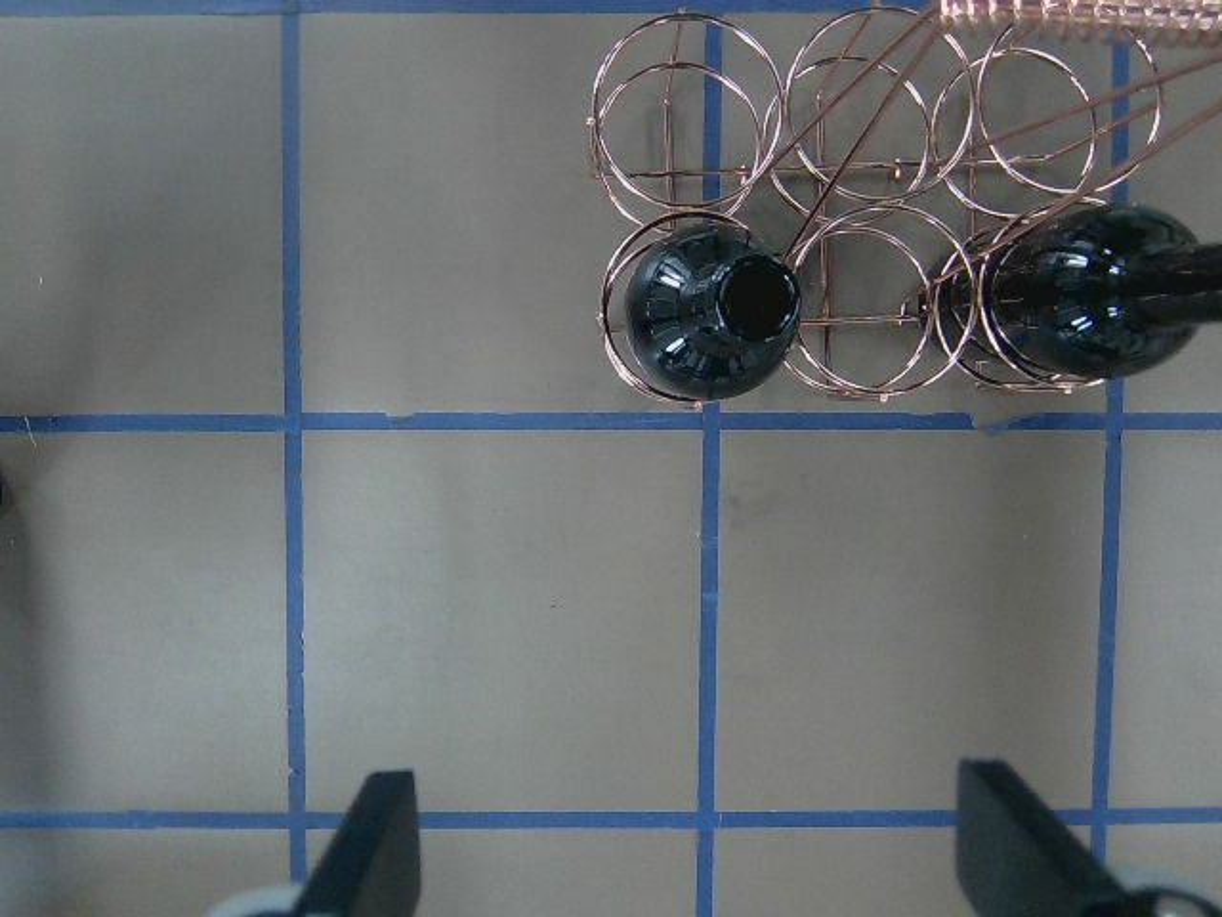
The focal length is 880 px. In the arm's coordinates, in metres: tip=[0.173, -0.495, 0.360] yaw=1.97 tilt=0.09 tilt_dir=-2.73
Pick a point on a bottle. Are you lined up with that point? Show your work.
Bottle: pixel (711, 300)
Spot straight below the gripper: (639, 558)
Offset right in the picture ≈ 0.018 m
Offset up in the picture ≈ 0.106 m
Picture right, in the arm's axes = (cos(yaw), sin(yaw)) = (cos(1.97), sin(1.97)) = (-0.389, 0.921)
Picture up, in the arm's axes = (-sin(yaw), cos(yaw)) = (-0.921, -0.389)
Move = offset right × picture right + offset up × picture up = 0.018 × (-0.389, 0.921) + 0.106 × (-0.921, -0.389) = (-0.105, -0.025) m
New position = tip + move = (0.173, -0.495) + (-0.105, -0.025) = (0.068, -0.520) m
Length of the move = √((-0.105)² + (-0.025)²) = 0.108 m
Lined up (within 0.02 m)? 0.108 ≥ 0.02, so no
